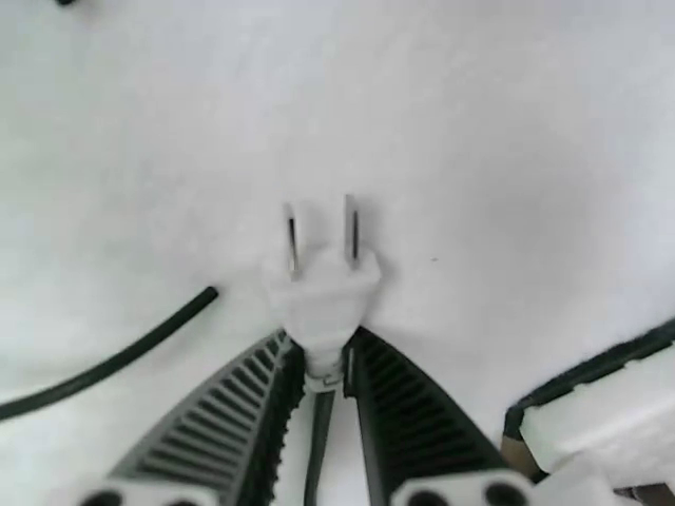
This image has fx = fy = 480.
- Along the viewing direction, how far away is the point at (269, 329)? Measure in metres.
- 0.122 m
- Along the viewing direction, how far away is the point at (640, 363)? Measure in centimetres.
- 13.4 cm
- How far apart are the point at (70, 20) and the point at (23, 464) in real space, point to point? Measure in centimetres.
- 12.5 cm
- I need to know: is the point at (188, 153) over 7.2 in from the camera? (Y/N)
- N
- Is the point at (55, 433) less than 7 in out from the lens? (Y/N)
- Y
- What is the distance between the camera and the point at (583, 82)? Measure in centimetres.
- 9.6 cm
